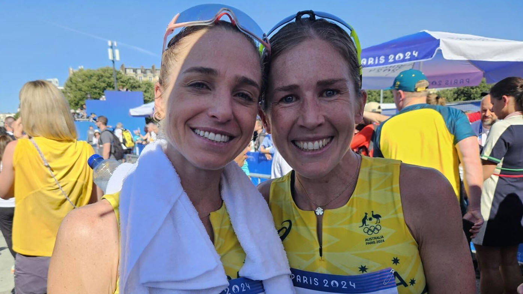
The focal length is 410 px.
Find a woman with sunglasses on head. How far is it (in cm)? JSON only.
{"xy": [350, 187], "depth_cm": 76.5}
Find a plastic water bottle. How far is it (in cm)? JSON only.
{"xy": [102, 170], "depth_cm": 105.0}
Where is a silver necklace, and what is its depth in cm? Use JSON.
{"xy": [319, 206], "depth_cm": 76.2}
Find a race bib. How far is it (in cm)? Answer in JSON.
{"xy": [344, 282], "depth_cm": 67.9}
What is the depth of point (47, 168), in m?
1.243
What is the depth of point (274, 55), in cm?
76.1
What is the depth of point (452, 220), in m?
0.698
